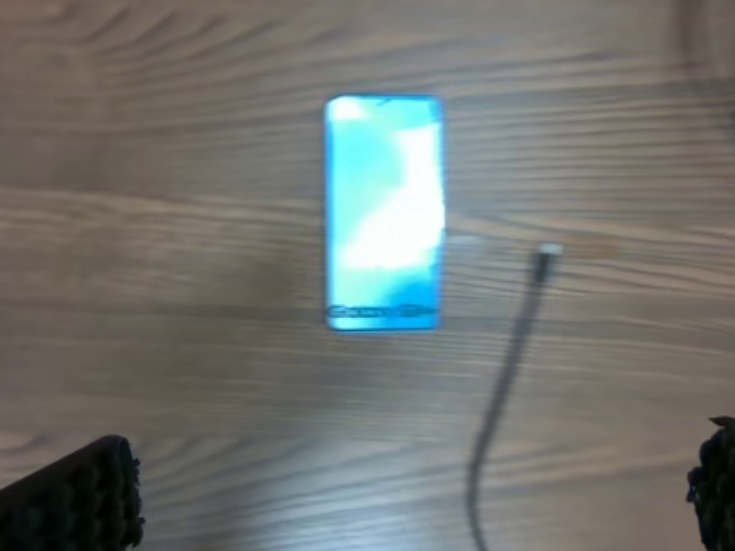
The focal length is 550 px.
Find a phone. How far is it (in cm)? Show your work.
Pixel: (384, 127)
Opposite edges: (385, 95), (385, 330)
Apparent span = 330 - 95 = 235 px
Actual span ≈ 15.8 cm
Distance = focal length × actual span / apparent span = 550 × 15.8 / 235 = 37.0 cm
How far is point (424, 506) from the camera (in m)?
0.39
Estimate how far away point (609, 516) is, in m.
0.41
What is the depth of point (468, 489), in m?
0.40
